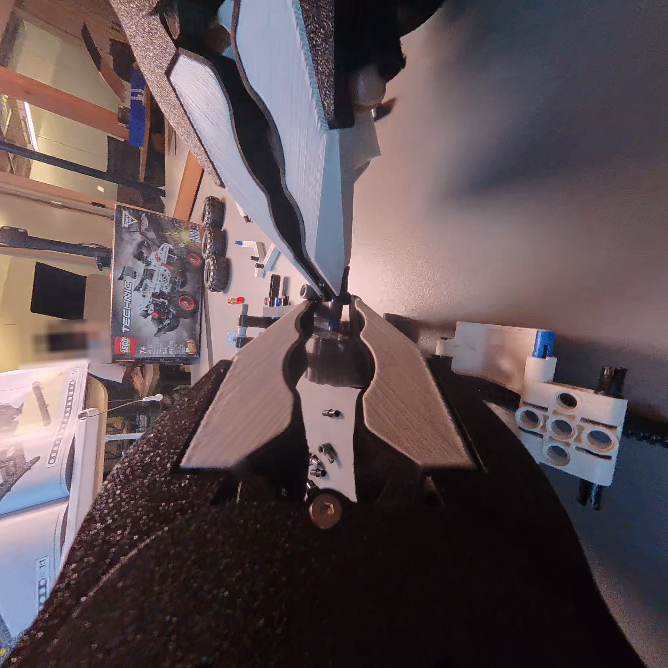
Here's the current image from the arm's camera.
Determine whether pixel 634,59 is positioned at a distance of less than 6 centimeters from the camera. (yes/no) No.
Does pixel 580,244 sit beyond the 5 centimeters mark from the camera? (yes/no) Yes.
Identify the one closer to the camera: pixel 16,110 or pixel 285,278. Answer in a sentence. Pixel 285,278 is closest.
